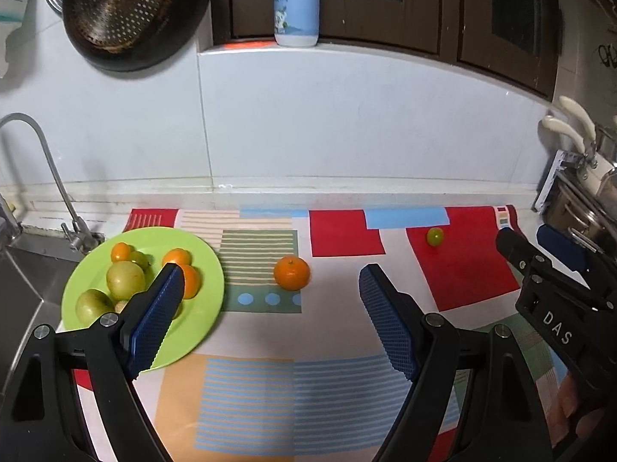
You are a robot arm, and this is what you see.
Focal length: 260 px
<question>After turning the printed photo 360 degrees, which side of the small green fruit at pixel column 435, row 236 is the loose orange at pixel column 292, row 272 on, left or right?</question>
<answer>Left</answer>
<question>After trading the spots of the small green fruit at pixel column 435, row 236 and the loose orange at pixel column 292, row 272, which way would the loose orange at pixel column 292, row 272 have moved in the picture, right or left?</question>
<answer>Right</answer>
